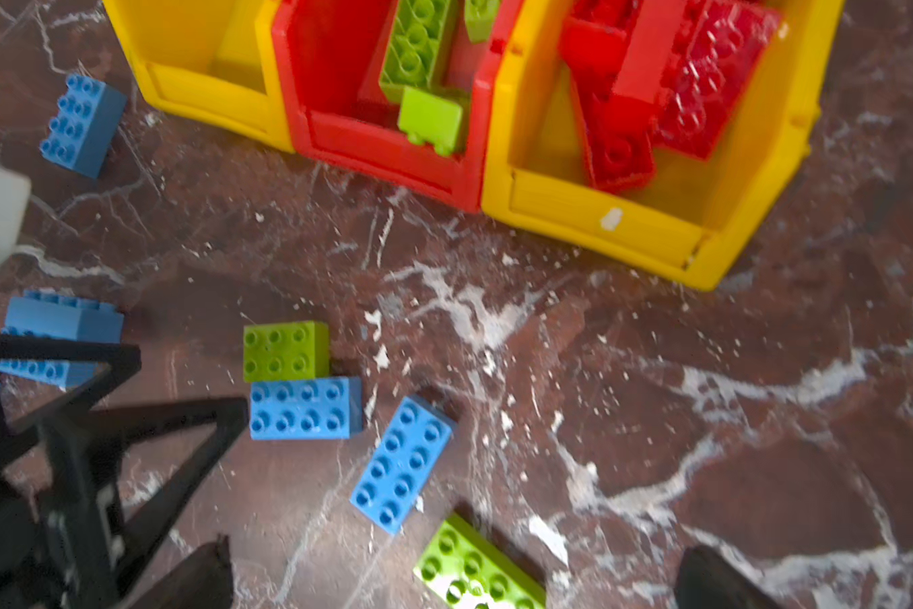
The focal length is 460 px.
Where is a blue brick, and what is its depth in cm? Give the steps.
Position in the image: (417, 435)
Edges: (371, 519), (431, 408)
Size in pixels = sqrt((431 - 371)^2 + (519 - 408)^2) = 126 px
Actual size ≈ 6.6 cm
Depth = focal length * actual size / size in pixels = 460 * 6.6 / 126 = 24.1 cm
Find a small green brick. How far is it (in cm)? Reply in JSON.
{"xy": [466, 570], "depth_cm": 23.5}
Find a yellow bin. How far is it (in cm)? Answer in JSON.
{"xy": [677, 228], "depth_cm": 20.9}
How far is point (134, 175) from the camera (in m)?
0.338
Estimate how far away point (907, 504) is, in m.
0.214
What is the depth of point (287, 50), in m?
0.232
